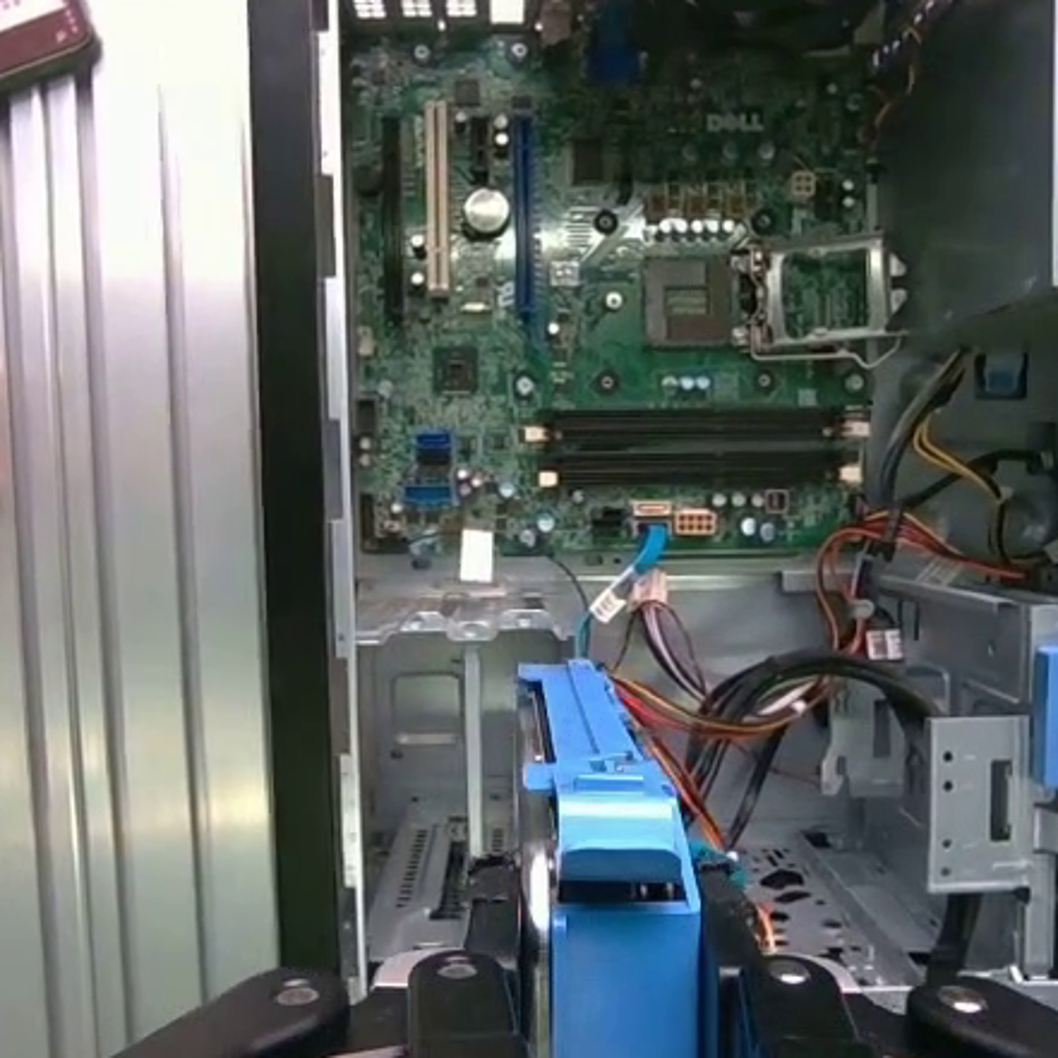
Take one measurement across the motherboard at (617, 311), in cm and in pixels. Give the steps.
Real span ≈ 23.2 cm
Edges: (614, 36), (620, 545)
Apparent span = √((620 − 614)² + (545 − 36)²) = 509 px
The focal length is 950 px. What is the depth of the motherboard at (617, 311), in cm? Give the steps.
Distance from the camera = focal length × real span ÷ apparent span = 950 × 23.2 ÷ 509 = 43.3 cm
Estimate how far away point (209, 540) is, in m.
0.47
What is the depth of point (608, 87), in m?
0.44
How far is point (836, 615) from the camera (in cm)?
45.6
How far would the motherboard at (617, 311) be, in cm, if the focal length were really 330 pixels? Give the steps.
Distance from the camera = focal length × real span ÷ apparent span = 330 × 23.2 ÷ 509 = 15.0 cm
